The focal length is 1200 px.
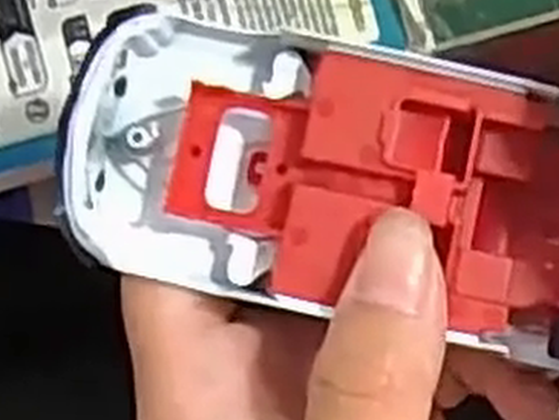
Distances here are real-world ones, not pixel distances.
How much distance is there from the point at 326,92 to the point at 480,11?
0.07m

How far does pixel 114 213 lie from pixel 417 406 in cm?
7.5

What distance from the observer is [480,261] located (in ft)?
0.77

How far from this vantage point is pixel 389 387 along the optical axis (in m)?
0.21

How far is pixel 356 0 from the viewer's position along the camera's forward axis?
29.2 cm

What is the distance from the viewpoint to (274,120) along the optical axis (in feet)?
0.78

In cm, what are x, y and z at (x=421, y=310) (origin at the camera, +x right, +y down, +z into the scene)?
(2.6, 1.8, 21.5)

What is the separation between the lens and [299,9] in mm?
294

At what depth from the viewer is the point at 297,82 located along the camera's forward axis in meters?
0.24

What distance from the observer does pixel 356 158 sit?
0.23 metres

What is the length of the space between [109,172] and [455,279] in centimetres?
7.3

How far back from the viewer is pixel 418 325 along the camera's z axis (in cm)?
21.3

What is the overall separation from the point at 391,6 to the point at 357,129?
0.229 ft

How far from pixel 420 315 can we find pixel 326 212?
29 millimetres

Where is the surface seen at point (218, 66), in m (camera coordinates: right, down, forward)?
(-0.012, -0.030, 0.251)

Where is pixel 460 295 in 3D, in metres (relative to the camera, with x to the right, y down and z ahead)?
(0.035, 0.017, 0.232)

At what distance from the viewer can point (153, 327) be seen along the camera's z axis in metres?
0.24
